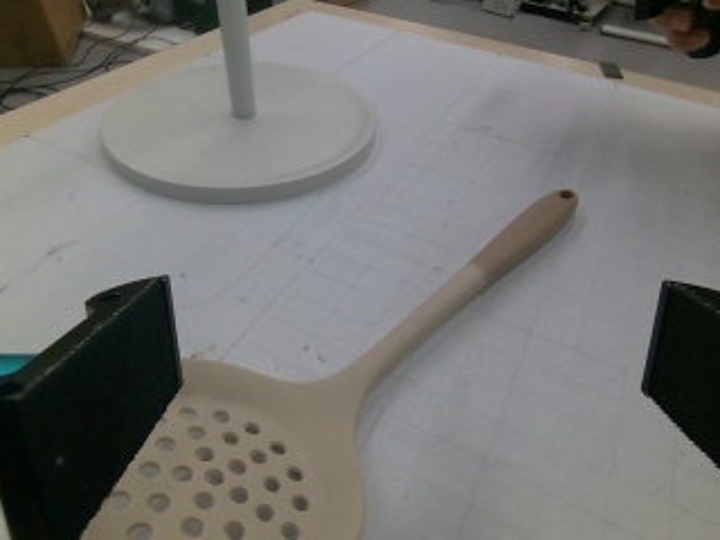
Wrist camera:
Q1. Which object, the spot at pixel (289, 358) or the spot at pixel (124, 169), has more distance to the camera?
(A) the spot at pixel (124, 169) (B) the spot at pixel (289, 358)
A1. A

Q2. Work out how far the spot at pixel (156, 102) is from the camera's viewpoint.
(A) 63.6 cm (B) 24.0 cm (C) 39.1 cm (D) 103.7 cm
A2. C

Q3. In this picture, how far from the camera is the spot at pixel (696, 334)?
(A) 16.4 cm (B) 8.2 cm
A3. B

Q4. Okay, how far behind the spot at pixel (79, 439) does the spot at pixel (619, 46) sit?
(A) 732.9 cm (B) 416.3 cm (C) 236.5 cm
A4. C

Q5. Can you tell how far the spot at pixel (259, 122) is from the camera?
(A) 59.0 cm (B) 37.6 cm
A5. B

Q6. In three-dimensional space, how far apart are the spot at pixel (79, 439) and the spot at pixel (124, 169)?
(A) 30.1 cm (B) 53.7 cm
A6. A

